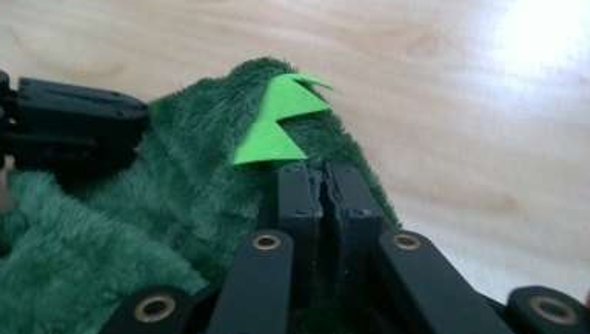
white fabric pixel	Can't see any white fabric
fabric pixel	x=194, y=156
